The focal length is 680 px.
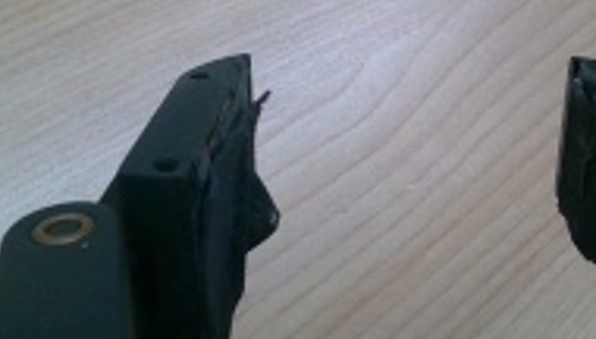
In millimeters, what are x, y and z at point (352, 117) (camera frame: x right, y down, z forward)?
(15, -14, 186)

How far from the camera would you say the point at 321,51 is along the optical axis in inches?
7.44

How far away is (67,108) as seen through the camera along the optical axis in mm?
172

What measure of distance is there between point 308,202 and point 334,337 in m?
0.034

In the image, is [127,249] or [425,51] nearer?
[127,249]

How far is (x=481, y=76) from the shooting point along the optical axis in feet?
0.647

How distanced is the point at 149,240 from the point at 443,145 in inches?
4.96

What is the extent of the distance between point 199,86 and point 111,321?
4.3 centimetres

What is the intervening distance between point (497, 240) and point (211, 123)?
0.121 metres

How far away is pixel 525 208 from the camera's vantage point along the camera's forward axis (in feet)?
0.620

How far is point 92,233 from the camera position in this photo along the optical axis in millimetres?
73

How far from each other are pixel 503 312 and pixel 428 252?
0.083 feet

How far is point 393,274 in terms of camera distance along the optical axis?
0.582 feet

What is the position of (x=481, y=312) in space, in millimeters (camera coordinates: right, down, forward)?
(48, 37, 179)

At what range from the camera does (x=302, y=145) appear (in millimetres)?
181

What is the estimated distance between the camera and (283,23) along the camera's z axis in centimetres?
18.9

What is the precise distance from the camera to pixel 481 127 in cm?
19.3

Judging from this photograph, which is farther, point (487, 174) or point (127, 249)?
point (487, 174)

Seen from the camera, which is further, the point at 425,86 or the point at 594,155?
the point at 425,86

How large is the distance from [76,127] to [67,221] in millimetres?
101

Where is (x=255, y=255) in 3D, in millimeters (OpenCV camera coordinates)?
(-10, 21, 172)
